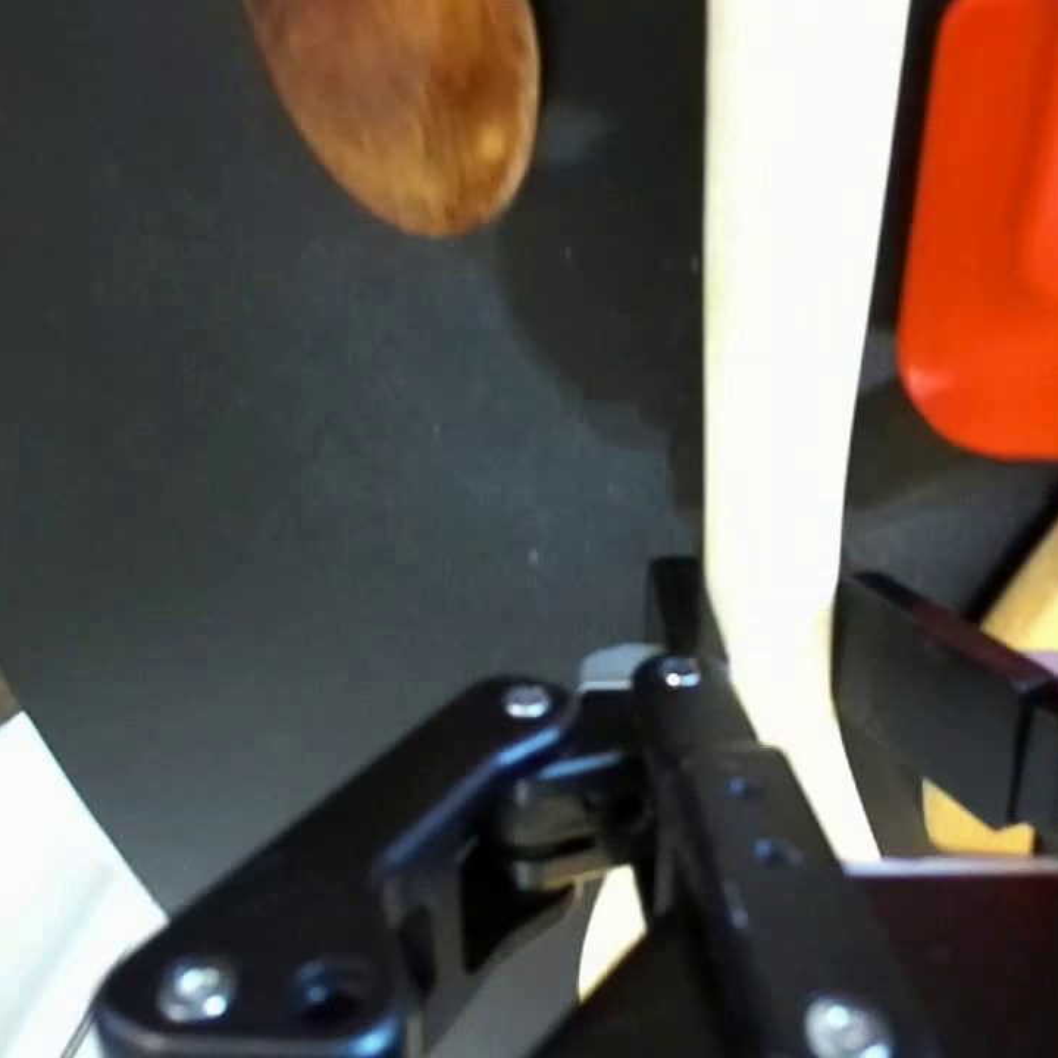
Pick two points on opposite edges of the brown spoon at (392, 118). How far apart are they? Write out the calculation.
Physical size ≈ 3.5 cm
Edges: (293, 118), (535, 118)
Size in the image = 535 − 293 = 242 px
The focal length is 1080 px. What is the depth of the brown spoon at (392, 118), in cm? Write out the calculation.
Distance = focal length × physical size / size in the image = 1080 × 3.5 / 242 = 15.6 cm
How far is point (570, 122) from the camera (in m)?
0.163
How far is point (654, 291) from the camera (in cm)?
17.6
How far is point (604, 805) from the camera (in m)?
0.121
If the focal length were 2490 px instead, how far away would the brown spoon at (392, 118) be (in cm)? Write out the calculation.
Distance = focal length × physical size / size in the image = 2490 × 3.5 / 242 = 36.0 cm
